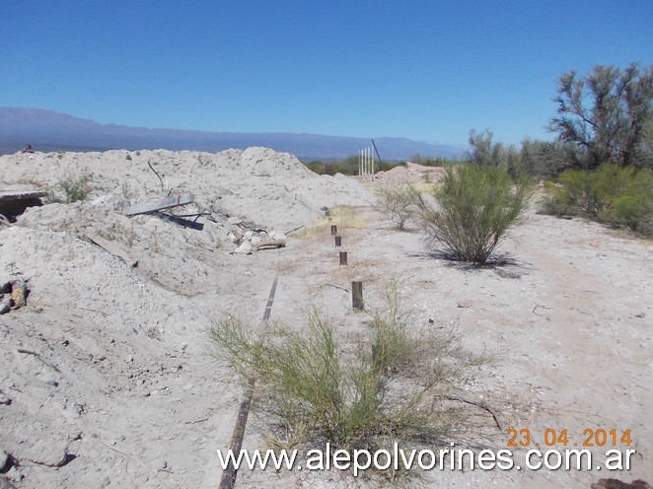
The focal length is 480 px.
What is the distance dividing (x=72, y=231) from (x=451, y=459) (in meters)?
6.69

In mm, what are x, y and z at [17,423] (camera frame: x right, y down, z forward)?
(-2095, 1212, 3245)

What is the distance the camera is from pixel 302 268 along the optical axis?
9.07m

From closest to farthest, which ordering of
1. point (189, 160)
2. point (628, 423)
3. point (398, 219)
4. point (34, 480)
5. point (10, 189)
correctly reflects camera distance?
point (34, 480) → point (628, 423) → point (10, 189) → point (398, 219) → point (189, 160)

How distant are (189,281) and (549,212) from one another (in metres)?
11.0

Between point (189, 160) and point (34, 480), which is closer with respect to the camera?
point (34, 480)

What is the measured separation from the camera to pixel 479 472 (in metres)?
3.23

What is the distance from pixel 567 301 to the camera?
6360 millimetres

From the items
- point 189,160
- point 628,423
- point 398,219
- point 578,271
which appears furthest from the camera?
point 189,160

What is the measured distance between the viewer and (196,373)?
4.88 metres

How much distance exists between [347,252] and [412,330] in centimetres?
437

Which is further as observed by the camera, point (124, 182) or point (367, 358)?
point (124, 182)

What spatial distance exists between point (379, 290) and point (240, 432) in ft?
13.0

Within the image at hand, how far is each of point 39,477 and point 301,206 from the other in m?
12.8

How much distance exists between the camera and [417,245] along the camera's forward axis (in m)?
10.1

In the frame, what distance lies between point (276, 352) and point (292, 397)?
14.1 inches

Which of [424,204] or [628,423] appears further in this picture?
[424,204]

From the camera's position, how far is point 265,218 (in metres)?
14.3

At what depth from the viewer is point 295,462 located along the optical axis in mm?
3329

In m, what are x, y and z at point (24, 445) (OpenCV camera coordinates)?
(-1.97, 1.31, 3.12)

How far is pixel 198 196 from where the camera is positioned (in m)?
14.5

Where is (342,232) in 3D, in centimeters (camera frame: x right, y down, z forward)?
(42, -32, 1236)

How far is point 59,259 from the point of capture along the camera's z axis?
5943 mm
